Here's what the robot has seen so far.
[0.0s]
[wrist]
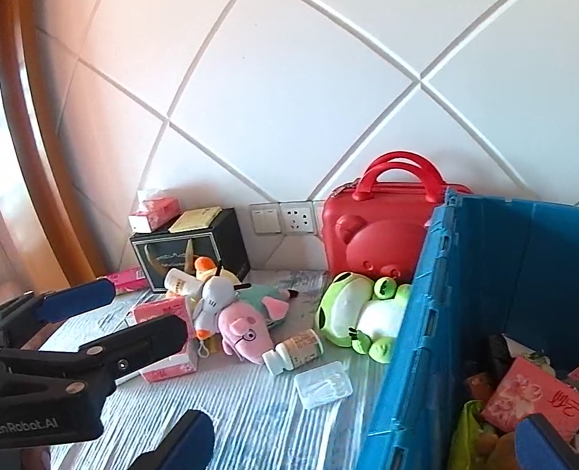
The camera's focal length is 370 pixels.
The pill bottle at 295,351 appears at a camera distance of 612 mm.
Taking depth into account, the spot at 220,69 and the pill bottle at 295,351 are 631 mm apart.
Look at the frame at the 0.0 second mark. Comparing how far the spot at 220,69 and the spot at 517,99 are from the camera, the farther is the spot at 220,69.
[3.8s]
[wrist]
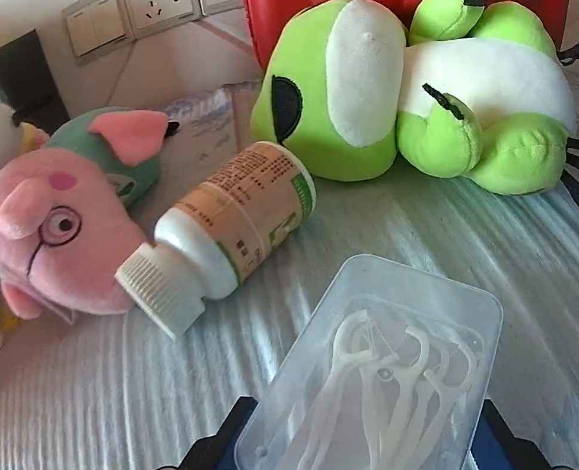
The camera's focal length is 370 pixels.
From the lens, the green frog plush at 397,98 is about 193 mm away.
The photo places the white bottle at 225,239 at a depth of 161 mm.
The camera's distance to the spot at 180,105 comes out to 404 mm.
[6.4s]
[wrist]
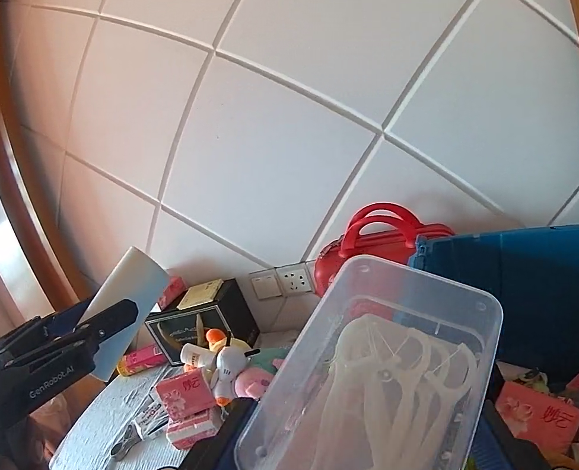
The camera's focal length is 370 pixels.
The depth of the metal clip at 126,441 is 738 mm.
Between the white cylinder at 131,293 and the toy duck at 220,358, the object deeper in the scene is the toy duck.
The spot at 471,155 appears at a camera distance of 675 mm.
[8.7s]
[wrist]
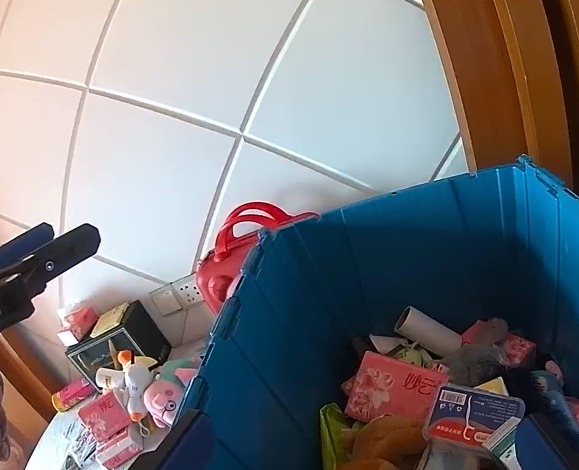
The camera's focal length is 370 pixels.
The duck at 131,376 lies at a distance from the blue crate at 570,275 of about 810 mm.
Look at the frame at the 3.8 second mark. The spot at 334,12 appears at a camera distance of 189 mm.
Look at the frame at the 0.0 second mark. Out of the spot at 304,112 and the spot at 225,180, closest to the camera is the spot at 304,112.
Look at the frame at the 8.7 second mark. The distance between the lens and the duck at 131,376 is 702 mm.
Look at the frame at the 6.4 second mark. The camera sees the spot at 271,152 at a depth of 811 mm.
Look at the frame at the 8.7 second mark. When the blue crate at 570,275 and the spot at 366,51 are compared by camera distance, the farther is the spot at 366,51.
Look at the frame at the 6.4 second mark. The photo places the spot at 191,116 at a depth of 831 mm.
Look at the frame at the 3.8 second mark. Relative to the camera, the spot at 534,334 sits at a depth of 138 mm.
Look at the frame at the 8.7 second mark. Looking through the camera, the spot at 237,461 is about 266 mm away.
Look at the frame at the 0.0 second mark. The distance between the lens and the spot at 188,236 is 848 mm.
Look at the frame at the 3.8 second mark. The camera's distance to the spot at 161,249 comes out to 156 mm.
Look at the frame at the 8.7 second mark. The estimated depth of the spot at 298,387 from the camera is 413 mm.
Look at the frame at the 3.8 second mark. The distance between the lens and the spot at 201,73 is 418 mm.
